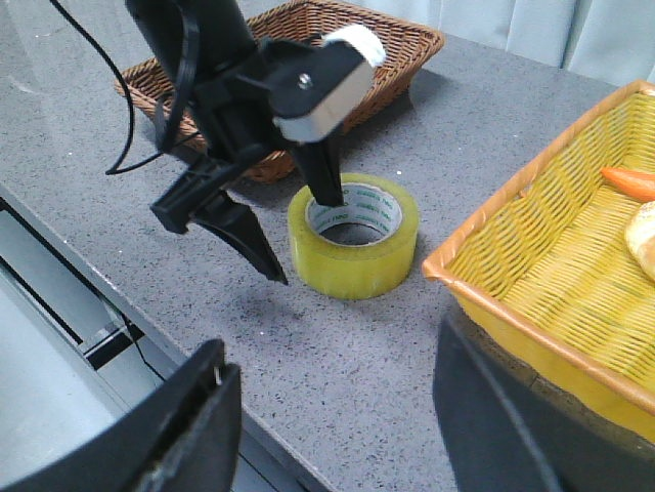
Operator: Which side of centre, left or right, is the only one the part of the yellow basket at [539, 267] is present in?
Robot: right
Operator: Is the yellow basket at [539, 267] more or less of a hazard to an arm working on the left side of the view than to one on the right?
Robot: less
